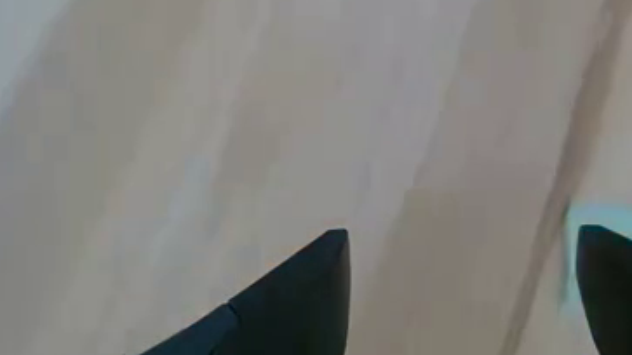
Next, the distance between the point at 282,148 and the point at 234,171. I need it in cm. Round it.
2 cm

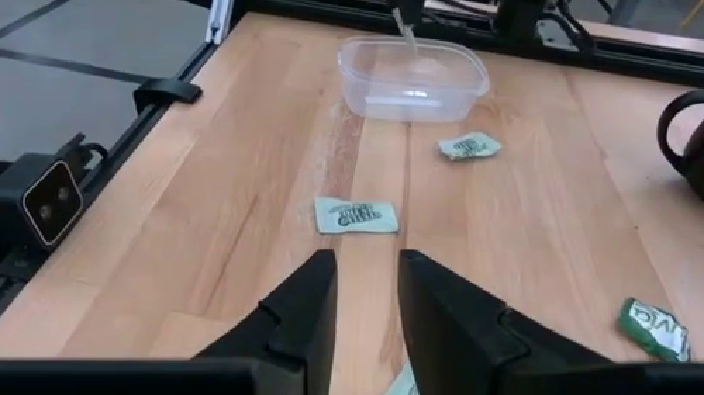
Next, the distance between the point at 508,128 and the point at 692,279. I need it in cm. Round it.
20 cm

